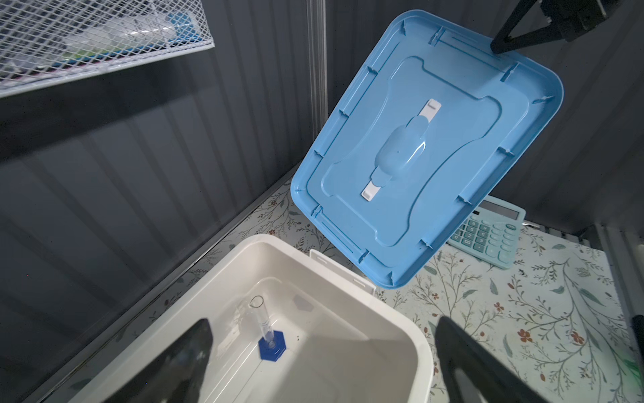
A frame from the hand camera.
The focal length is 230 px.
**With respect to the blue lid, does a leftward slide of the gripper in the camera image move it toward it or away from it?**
away from it

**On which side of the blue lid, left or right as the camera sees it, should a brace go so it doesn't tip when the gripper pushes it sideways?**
right

